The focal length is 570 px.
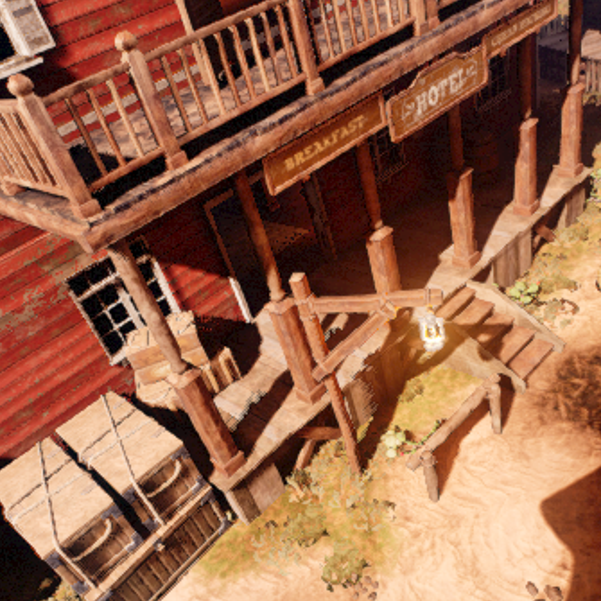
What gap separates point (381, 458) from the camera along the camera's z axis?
27.5ft

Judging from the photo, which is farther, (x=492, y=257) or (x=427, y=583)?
(x=492, y=257)

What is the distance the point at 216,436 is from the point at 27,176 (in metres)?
3.56

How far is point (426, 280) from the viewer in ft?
34.0

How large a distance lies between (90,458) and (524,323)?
706 centimetres

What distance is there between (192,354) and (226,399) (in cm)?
91

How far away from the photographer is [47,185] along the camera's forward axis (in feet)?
18.7

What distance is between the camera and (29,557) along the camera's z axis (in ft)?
27.9

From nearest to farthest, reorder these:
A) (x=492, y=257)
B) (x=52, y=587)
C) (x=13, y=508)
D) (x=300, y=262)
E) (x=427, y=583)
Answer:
(x=427, y=583)
(x=13, y=508)
(x=52, y=587)
(x=492, y=257)
(x=300, y=262)

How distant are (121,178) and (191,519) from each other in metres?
4.38

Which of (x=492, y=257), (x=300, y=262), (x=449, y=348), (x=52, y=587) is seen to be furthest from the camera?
(x=300, y=262)

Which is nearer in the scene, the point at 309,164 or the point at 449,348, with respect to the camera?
the point at 309,164

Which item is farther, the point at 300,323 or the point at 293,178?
the point at 300,323

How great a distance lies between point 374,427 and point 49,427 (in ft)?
16.5

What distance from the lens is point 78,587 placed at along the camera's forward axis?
6.50m

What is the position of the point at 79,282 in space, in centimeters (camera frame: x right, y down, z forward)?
(-326, -18, 882)

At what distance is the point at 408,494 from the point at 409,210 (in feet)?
22.9

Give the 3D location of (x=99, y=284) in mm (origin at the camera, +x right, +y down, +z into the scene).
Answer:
(-2991, -159, 8869)

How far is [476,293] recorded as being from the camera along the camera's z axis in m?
10.0

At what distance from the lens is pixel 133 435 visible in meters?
7.57

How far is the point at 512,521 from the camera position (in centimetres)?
689

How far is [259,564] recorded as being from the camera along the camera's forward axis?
7326 mm

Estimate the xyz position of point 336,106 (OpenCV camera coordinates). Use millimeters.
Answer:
(411, -2050, 6832)
